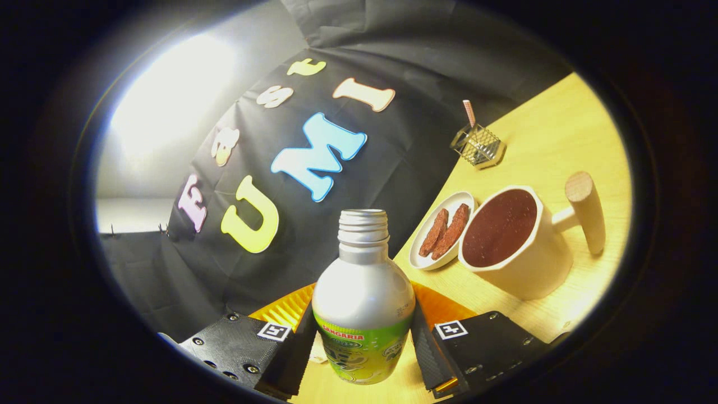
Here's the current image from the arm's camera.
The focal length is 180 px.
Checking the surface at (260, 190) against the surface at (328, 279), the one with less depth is the surface at (328, 279).
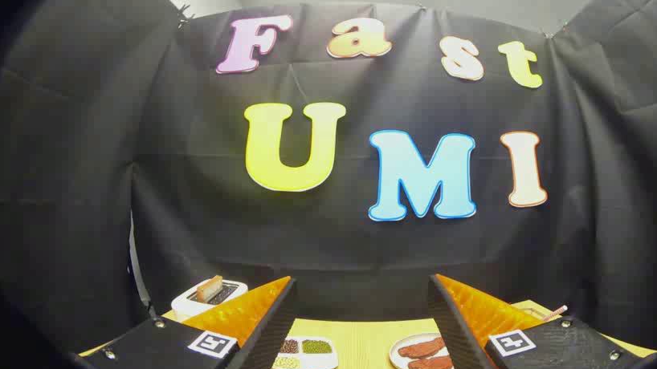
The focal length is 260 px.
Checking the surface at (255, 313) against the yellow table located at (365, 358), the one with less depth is the surface at (255, 313).
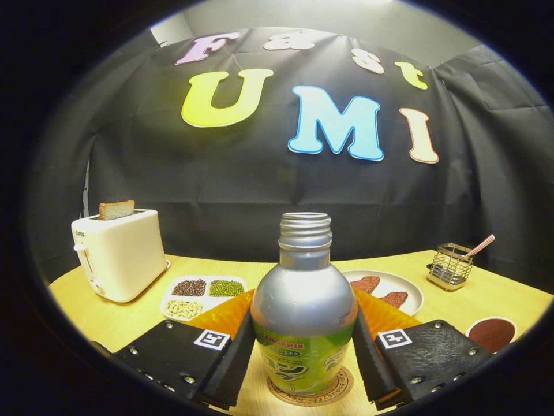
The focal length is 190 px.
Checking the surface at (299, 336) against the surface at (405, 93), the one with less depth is the surface at (299, 336).
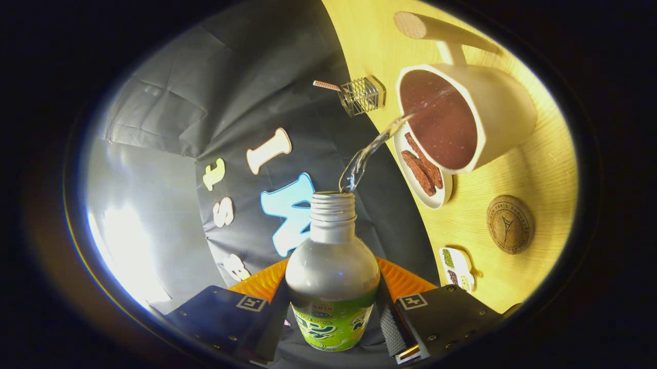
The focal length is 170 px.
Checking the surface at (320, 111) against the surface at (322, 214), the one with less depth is the surface at (322, 214).
